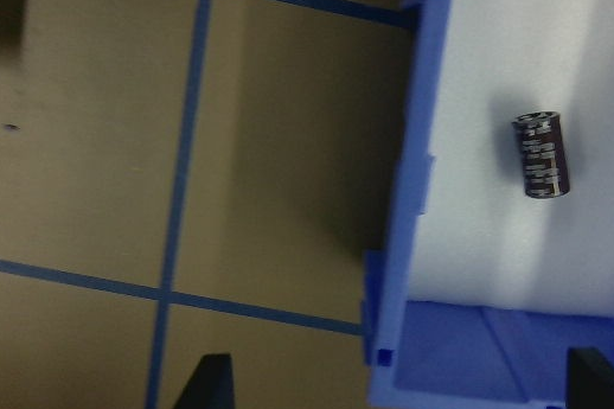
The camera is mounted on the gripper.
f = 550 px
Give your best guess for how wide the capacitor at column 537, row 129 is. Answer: 27 millimetres
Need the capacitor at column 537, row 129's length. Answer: 59 millimetres
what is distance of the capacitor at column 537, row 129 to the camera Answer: 366 millimetres
